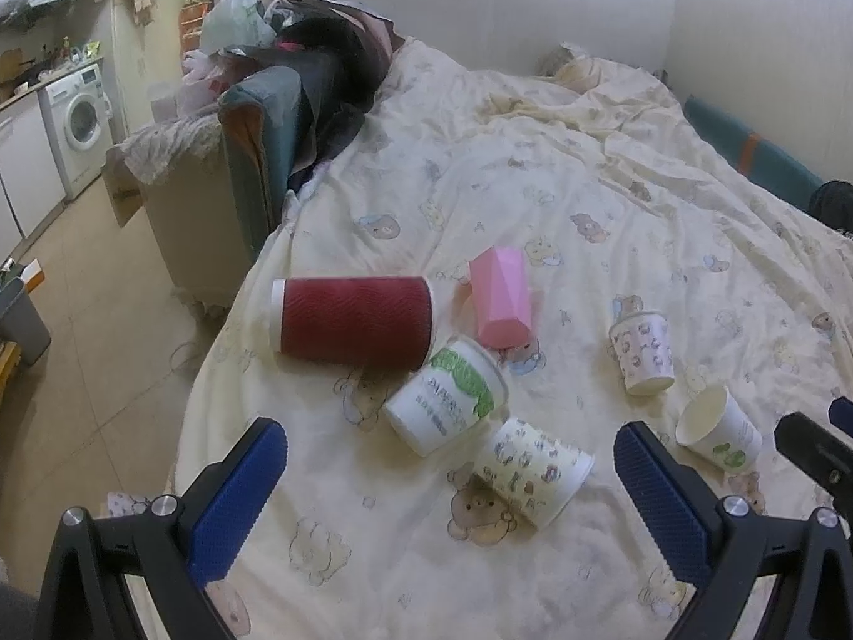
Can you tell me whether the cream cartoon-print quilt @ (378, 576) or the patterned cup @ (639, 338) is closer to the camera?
cream cartoon-print quilt
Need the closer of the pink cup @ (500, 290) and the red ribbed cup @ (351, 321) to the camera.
red ribbed cup
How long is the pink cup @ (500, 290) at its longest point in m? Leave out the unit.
0.109
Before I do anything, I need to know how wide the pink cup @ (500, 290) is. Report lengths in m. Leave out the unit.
0.055
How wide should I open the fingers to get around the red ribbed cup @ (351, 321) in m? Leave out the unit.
0.070
